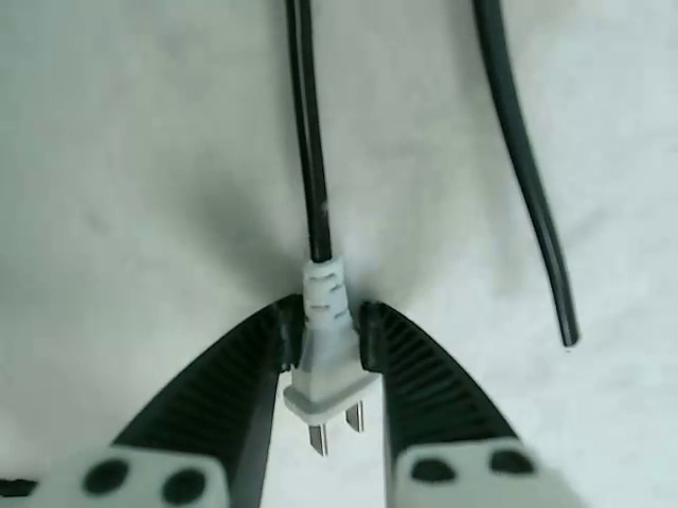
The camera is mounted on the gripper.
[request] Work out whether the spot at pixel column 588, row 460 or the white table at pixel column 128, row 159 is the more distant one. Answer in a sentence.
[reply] Comparing the white table at pixel column 128, row 159 and the spot at pixel column 588, row 460, the more distant object is the spot at pixel column 588, row 460.
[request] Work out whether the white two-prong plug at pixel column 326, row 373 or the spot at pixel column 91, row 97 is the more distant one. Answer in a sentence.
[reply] Comparing the spot at pixel column 91, row 97 and the white two-prong plug at pixel column 326, row 373, the more distant object is the white two-prong plug at pixel column 326, row 373.
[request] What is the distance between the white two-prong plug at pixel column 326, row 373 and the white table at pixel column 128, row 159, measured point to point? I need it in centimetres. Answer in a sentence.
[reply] The distance separating the white two-prong plug at pixel column 326, row 373 and the white table at pixel column 128, row 159 is roughly 7.2 centimetres.
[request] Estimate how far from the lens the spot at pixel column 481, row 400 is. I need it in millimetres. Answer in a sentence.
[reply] The distance from the camera to the spot at pixel column 481, row 400 is 93 millimetres.
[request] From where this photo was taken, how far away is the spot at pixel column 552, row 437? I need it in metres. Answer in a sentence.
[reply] Looking through the camera, the spot at pixel column 552, row 437 is about 0.151 metres away.
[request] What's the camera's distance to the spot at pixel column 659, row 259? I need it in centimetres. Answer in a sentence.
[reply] The spot at pixel column 659, row 259 sits 11.8 centimetres from the camera.
